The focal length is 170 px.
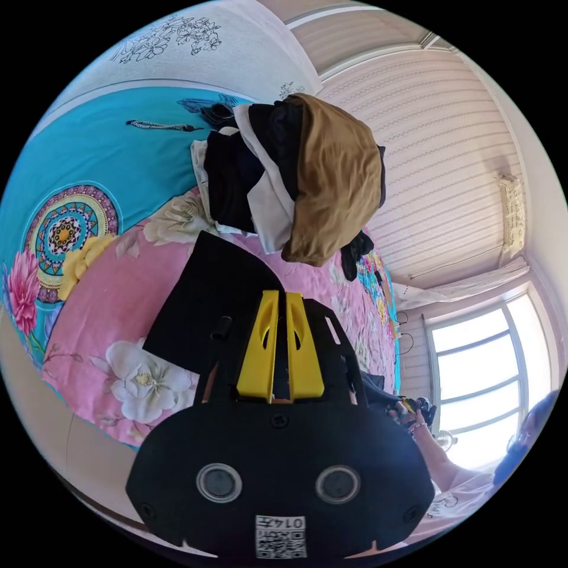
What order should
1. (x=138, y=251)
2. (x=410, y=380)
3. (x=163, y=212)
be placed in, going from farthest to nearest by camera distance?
(x=410, y=380) → (x=163, y=212) → (x=138, y=251)

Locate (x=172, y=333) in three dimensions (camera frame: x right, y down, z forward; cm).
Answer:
(-14.4, 5.6, 17.9)

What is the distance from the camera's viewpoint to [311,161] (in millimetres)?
181

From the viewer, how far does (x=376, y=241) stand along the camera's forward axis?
5.771 ft

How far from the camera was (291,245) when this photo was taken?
0.721ft

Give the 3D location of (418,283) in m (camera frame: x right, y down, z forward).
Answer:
(1.844, -0.089, 1.892)

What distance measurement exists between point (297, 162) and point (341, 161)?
76 mm

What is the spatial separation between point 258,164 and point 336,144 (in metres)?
0.122

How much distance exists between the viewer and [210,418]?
0.044 meters

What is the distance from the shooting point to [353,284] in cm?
75.4

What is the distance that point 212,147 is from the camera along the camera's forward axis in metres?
0.216

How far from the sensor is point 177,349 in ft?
0.575

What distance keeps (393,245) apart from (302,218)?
2.017 meters

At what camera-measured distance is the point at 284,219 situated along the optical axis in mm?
214

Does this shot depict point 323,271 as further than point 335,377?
Yes

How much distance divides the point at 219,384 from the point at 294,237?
0.617 feet

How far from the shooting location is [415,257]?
168.1 centimetres

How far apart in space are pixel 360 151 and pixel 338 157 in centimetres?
6.9

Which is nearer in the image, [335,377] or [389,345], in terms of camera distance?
[335,377]

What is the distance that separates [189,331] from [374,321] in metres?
0.943

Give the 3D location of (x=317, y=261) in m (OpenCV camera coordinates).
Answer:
(0.049, -0.044, 0.253)

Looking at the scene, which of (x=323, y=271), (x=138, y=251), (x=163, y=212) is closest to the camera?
(x=138, y=251)

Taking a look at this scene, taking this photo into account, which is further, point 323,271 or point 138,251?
point 323,271
